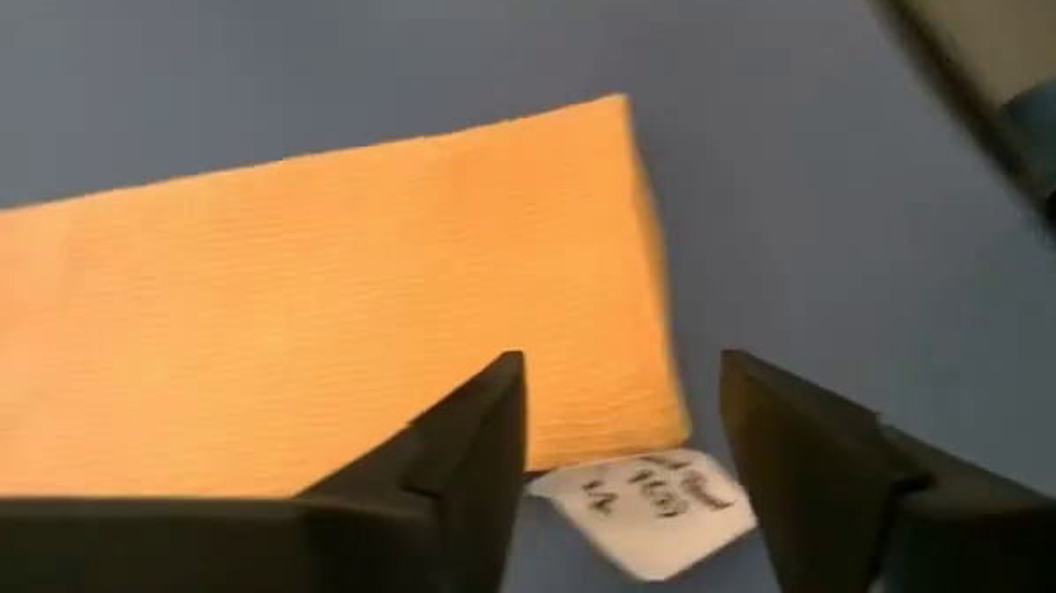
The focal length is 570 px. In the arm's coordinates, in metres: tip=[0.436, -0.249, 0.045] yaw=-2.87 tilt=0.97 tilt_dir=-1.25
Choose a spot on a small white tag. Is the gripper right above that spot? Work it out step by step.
Small white tag: at (657, 503)
Going straight down, the gripper lands at: (625, 463)
Offset right in the image ≈ 0.007 m
Offset up in the image ≈ -0.010 m
Image right, in the arm's axes = (cos(yaw), sin(yaw)) = (cos(-2.87), sin(-2.87)) = (-0.963, -0.268)
Image up, in the arm's axes = (-sin(yaw), cos(yaw)) = (0.268, -0.963)
Move = offset right × image right + offset up × image up = 0.007 × (-0.963, -0.268) + (-0.010) × (0.268, -0.963) = (-0.009, 0.008) m
New position = tip + move = (0.436, -0.249) + (-0.009, 0.008) = (0.427, -0.241) m
Distance to move = √((-0.009)² + 0.008²) = 0.012 m
Lined up (within 0.02 m)? 0.012 < 0.02, so yes
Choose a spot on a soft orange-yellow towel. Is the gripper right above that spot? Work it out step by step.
Soft orange-yellow towel: at (253, 307)
Going straight down, the gripper lands at: (625, 463)
Offset right in the image ≈ -0.120 m
Offset up in the image ≈ 0.057 m
Image right, in the arm's axes = (cos(yaw), sin(yaw)) = (cos(-2.87), sin(-2.87)) = (-0.963, -0.268)
Image up, in the arm's axes = (-sin(yaw), cos(yaw)) = (0.268, -0.963)
Move = offset right × image right + offset up × image up = -0.120 × (-0.963, -0.268) + 0.057 × (0.268, -0.963) = (0.131, -0.023) m
New position = tip + move = (0.436, -0.249) + (0.131, -0.023) = (0.567, -0.272) m
Distance to move = √(0.131² + (-0.023)²) = 0.133 m
Lined up (within 0.02 m)? 0.133 ≥ 0.02, so no
